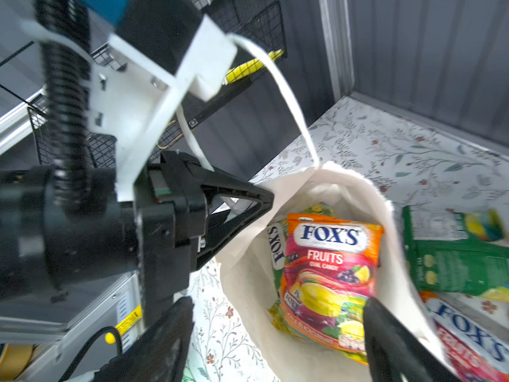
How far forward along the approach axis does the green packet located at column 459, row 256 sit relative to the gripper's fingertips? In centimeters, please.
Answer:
About 17.6cm, forward only.
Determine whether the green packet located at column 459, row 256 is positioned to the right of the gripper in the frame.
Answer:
yes
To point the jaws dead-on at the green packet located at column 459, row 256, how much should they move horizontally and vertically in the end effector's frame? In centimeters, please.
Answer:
You'd move 27.5cm to the right and 14.4cm down.
